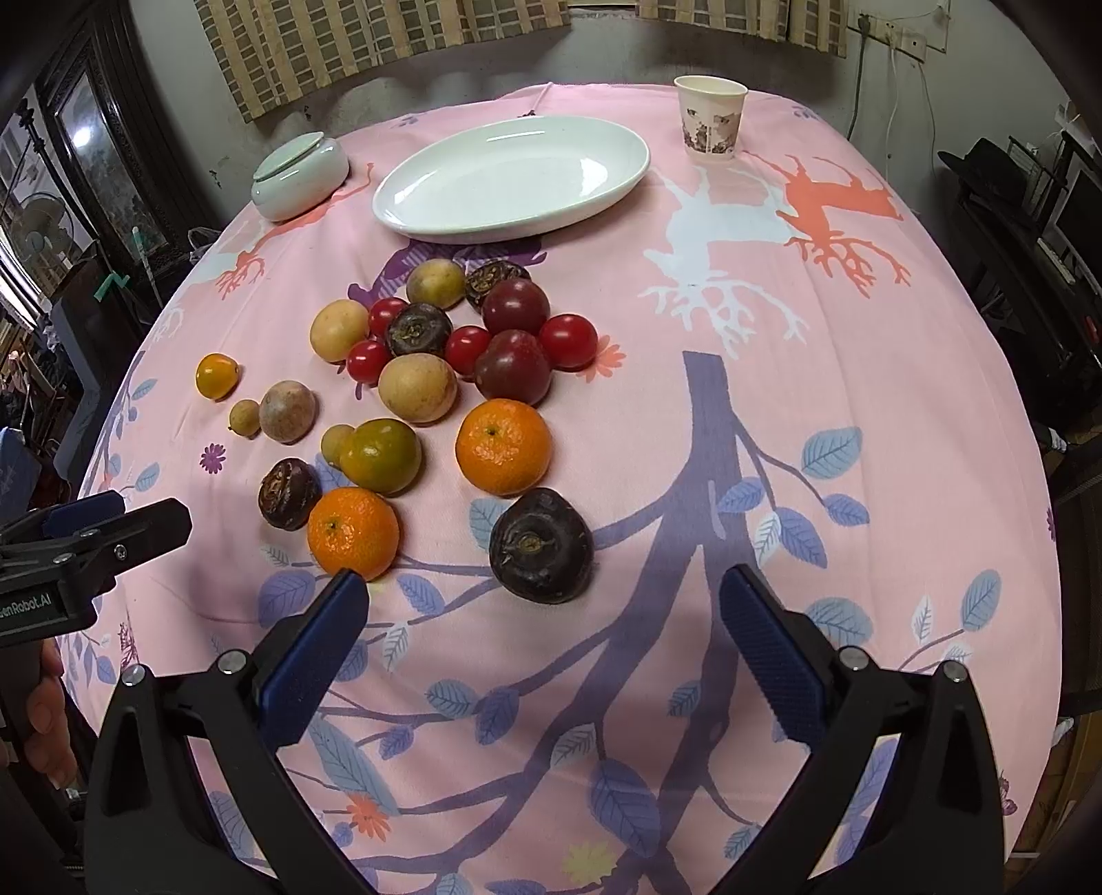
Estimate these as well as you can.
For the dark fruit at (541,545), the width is 43 millimetres.
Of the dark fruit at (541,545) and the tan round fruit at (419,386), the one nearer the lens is the dark fruit.
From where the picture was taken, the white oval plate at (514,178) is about 344 millimetres away.
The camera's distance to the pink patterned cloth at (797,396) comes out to 205 millimetres.
